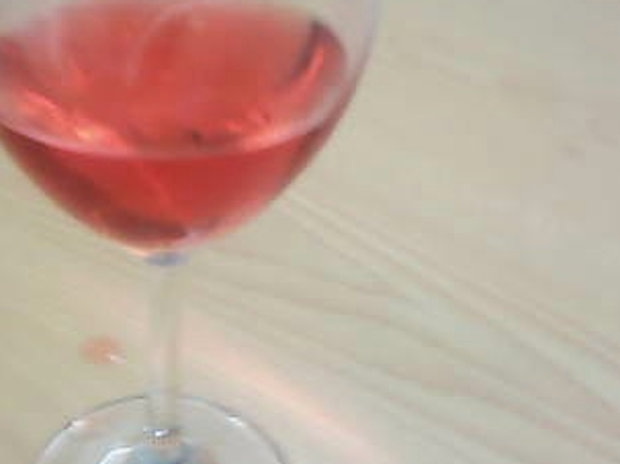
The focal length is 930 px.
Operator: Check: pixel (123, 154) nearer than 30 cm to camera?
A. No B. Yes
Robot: B. Yes
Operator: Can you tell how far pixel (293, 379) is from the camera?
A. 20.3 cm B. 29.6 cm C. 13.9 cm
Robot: B. 29.6 cm
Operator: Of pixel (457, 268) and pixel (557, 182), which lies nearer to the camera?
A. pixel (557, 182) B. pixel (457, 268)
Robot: B. pixel (457, 268)
